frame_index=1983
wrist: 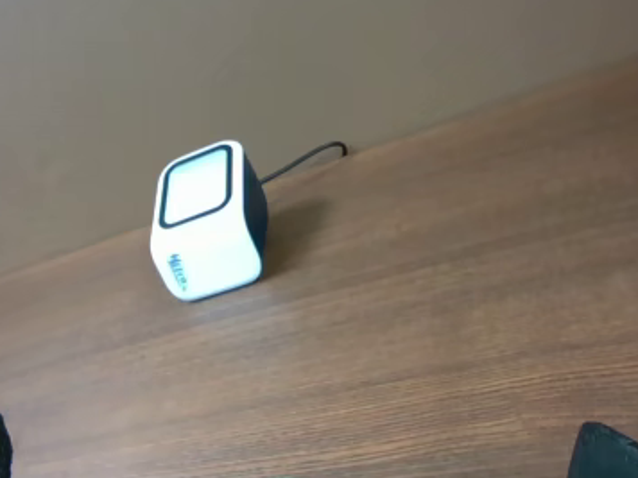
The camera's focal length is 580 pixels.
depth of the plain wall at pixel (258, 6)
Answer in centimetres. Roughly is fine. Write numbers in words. fifty-four centimetres
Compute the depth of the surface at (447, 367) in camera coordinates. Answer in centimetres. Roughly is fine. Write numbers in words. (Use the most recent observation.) thirty-three centimetres
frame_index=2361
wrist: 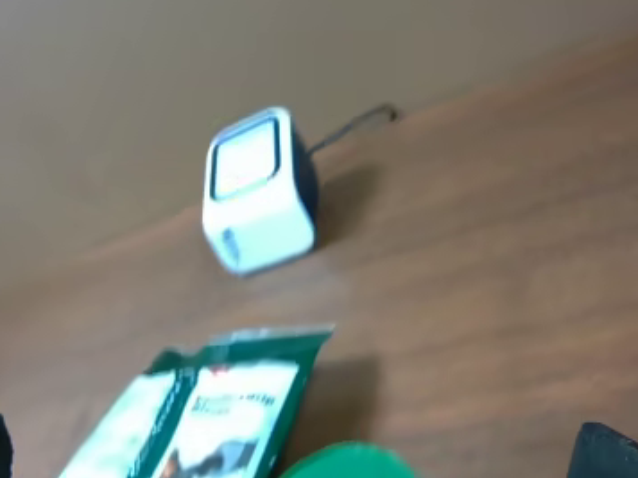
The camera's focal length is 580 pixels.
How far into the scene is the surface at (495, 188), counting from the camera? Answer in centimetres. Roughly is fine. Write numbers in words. forty-two centimetres
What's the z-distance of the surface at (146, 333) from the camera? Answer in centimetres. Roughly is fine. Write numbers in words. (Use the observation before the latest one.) forty-nine centimetres
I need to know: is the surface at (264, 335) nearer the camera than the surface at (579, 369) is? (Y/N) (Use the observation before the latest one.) N
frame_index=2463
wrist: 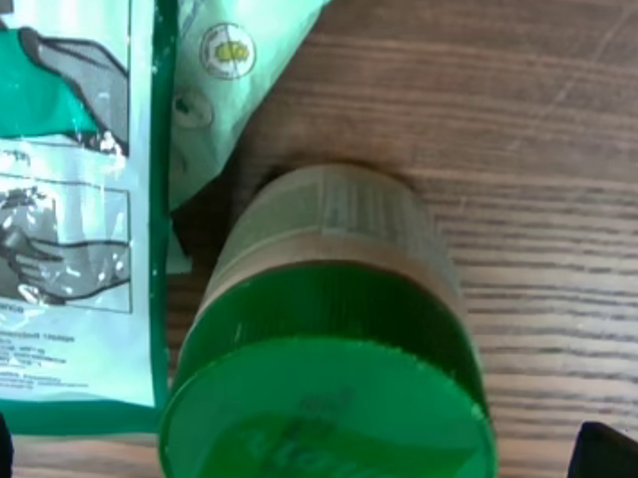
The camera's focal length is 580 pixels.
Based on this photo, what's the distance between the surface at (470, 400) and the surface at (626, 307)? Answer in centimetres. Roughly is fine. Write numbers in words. eleven centimetres
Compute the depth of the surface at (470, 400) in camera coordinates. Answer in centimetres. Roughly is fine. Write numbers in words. ten centimetres
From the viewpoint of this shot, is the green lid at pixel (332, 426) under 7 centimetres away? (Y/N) N
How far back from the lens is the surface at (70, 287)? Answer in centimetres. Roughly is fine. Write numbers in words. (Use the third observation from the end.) sixty-three centimetres
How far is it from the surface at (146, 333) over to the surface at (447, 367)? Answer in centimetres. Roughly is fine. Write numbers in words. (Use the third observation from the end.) twenty-seven centimetres
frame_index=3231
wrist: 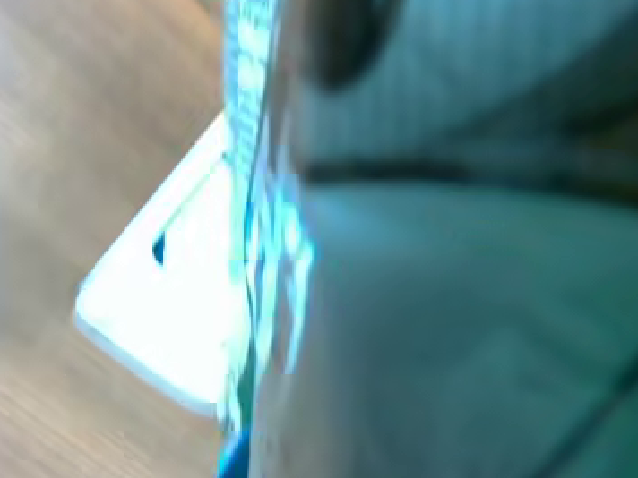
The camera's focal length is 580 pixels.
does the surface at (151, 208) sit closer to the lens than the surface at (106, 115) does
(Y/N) Y
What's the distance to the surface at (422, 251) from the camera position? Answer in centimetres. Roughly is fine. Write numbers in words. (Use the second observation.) forty-one centimetres
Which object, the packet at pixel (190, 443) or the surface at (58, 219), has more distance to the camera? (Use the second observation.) the surface at (58, 219)
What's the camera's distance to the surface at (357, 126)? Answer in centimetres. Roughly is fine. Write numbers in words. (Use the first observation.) sixty centimetres
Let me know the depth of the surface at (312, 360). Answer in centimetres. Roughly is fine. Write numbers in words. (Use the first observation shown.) thirty-eight centimetres
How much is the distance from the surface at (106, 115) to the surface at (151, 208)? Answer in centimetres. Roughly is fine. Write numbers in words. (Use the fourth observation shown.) ten centimetres
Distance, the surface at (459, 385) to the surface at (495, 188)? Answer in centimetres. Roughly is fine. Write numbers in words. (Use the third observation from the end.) seventeen centimetres
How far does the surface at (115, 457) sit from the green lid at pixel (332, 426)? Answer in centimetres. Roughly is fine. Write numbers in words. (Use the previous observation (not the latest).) seventeen centimetres
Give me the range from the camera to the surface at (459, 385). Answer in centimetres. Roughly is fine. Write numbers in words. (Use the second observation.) thirty centimetres
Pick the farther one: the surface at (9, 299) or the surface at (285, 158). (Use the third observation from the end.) the surface at (9, 299)
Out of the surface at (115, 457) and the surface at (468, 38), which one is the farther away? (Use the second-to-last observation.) the surface at (115, 457)
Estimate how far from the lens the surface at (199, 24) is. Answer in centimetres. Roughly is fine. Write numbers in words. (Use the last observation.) thirty-seven centimetres
